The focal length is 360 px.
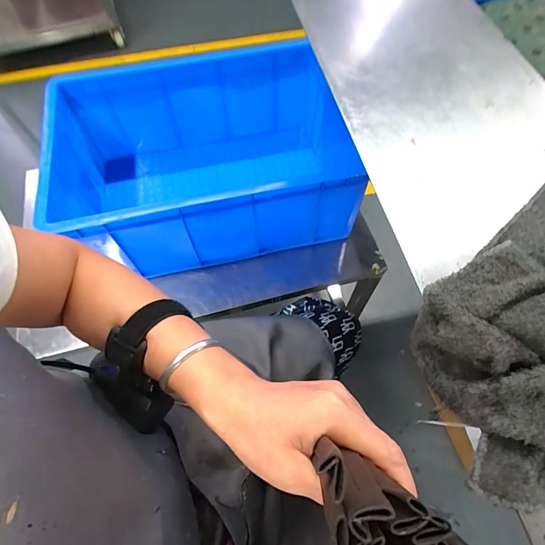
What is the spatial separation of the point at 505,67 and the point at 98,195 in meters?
0.760

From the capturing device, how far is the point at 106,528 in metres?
0.173

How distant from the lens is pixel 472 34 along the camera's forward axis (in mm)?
400

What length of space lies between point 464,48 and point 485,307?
32.1cm

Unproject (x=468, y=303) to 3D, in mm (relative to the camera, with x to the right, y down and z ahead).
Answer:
(124, 20, 226)

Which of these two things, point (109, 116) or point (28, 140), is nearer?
point (109, 116)

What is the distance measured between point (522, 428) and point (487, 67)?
1.160 ft

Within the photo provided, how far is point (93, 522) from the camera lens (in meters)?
0.166

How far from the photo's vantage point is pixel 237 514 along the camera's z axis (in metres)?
0.325

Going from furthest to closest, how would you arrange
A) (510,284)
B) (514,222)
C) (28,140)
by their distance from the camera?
(28,140) > (514,222) > (510,284)

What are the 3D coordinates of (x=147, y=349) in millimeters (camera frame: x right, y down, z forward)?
(-96, 59, 275)

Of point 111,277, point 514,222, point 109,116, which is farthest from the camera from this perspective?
point 109,116

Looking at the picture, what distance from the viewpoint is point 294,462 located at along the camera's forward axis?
0.199 m

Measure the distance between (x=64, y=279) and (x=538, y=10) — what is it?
620mm

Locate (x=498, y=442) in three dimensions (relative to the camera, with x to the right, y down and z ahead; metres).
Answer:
(0.131, 0.098, 0.207)

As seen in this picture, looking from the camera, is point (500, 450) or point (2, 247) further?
point (2, 247)

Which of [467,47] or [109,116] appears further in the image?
[109,116]

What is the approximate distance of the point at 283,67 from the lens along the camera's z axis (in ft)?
2.478

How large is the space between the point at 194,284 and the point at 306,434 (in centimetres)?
54.9

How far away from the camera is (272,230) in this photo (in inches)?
26.92

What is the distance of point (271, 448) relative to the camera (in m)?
0.206

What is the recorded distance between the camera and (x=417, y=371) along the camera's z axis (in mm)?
1107

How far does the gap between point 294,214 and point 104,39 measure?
2.247 metres
